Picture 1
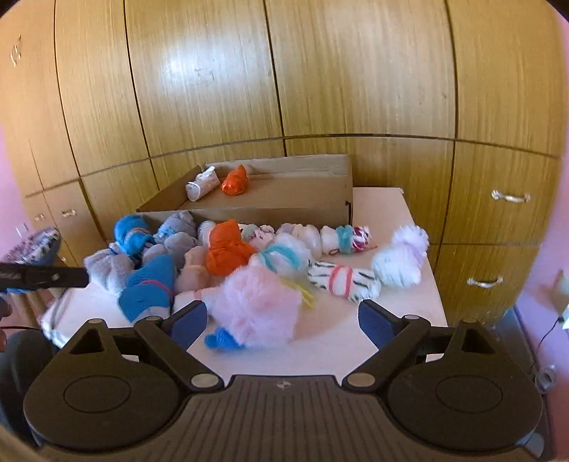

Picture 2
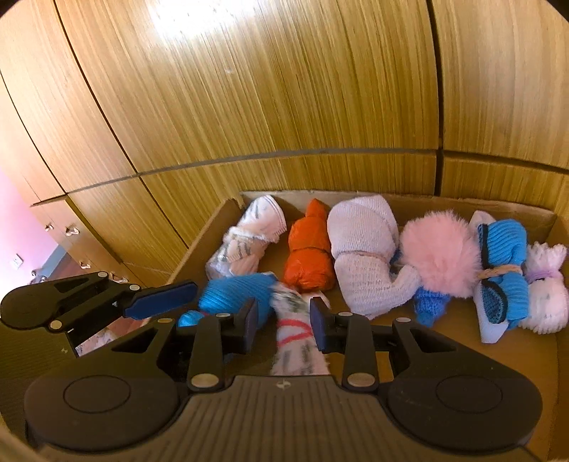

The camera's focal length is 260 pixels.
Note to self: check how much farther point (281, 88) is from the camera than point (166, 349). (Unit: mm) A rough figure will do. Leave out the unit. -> 96
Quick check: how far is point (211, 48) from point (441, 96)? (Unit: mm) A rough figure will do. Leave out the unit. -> 161
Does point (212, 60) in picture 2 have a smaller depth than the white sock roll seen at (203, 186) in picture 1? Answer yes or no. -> Yes.
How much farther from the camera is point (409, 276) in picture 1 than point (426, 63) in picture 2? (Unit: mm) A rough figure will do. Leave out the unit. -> 94
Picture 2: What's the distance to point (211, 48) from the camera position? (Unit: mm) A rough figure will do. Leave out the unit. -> 153
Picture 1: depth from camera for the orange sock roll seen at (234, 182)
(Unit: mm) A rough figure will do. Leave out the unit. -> 472
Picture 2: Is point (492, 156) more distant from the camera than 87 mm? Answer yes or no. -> Yes.
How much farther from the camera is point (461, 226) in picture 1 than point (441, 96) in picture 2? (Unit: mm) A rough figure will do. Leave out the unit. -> 372
